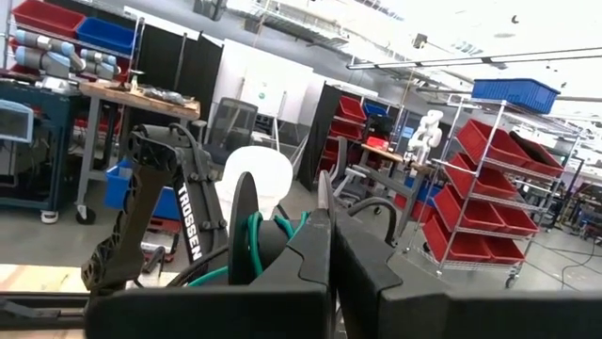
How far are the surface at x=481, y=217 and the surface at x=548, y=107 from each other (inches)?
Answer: 43.2 in.
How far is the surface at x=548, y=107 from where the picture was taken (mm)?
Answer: 2513 mm.
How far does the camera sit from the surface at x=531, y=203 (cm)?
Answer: 313.7 cm.
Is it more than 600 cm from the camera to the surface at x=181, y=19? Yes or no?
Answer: No.
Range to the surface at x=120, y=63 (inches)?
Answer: 136.2 in.
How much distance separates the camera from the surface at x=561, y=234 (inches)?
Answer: 204.4 in.
